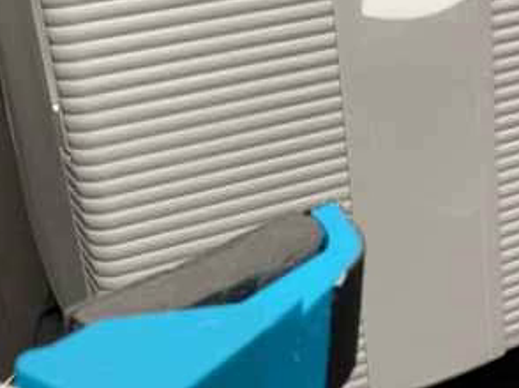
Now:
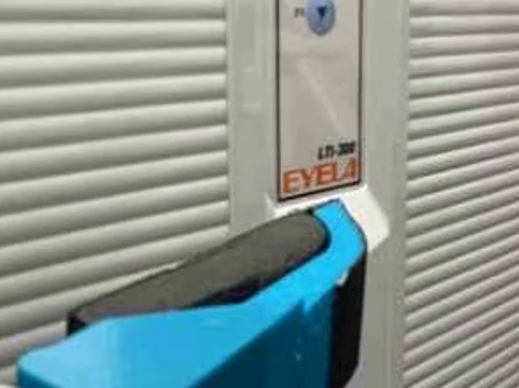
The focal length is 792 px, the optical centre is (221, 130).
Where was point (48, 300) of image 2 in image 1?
[208, 25]
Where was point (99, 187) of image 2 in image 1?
out of view
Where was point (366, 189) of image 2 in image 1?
out of view
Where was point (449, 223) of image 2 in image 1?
out of view
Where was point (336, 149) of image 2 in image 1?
out of view
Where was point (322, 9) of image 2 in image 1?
out of view
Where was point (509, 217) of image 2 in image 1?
out of view
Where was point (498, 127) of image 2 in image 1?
out of view
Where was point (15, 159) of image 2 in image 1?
out of view
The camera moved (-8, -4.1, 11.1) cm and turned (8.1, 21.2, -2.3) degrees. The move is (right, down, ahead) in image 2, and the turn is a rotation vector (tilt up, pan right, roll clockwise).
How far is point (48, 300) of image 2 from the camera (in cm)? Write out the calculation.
In image 1: (208, 25)
Lens distortion: small
With the camera's turn undone = (208, 25) rotated by (-8.1, -21.2, 2.3) degrees = (-98, 128)
Disparity in y = 128 − 300 = -172 px
Pixels from centre = 128 − 130 = -2 px
Depth = (focal length × move down − pixels from centre × move ahead) / disparity = (792 × (-4.1) − (-2) × 11.1) / (-172) = (-3247.2 − (-22.2)) / (-172) = -3225 / (-172) = 18.8 cm
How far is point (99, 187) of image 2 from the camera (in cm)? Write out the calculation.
In image 1: out of view, so can't triangulate
Depth ≈ 19.6 cm
